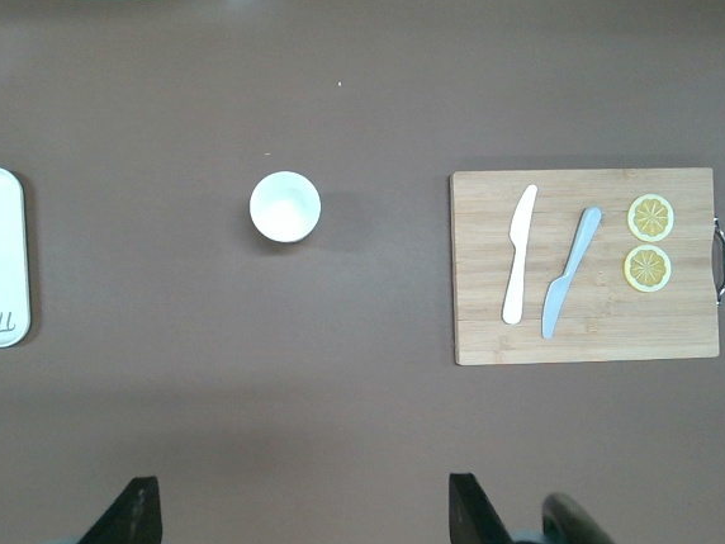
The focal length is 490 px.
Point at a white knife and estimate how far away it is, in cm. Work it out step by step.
Position in the image: (520, 222)
Endpoints: (509, 324), (526, 188)
Size in the image = √((526 − 509)² + (324 − 188)²) = 137 px
Real size ≈ 16.9 cm
Distance = focal length × real size ÷ size in the image = 490 × 16.9 ÷ 137 = 60.4 cm
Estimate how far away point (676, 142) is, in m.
0.623
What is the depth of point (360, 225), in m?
0.614
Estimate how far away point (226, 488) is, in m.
0.603
